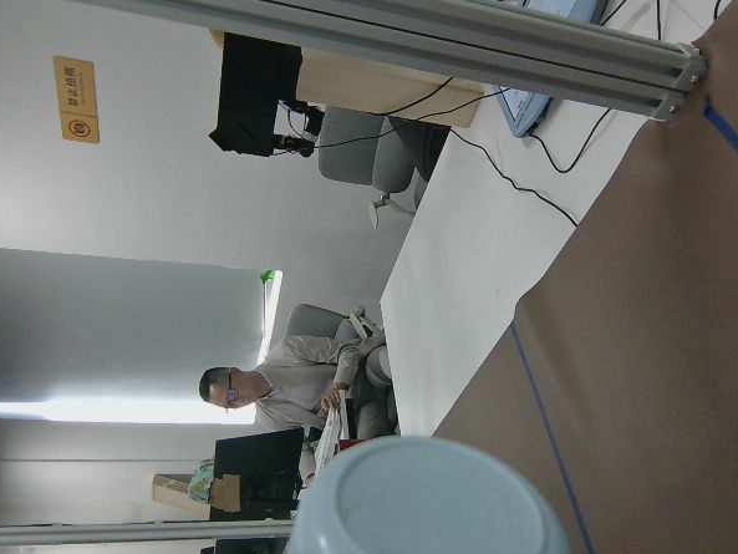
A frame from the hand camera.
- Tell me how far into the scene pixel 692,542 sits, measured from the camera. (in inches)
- 19.8 in
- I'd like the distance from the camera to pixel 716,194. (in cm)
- 50.6 cm
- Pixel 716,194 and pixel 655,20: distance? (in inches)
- 14.2 in
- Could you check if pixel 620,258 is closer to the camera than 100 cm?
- yes
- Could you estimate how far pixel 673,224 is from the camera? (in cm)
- 55.2 cm
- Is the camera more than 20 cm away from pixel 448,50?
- yes
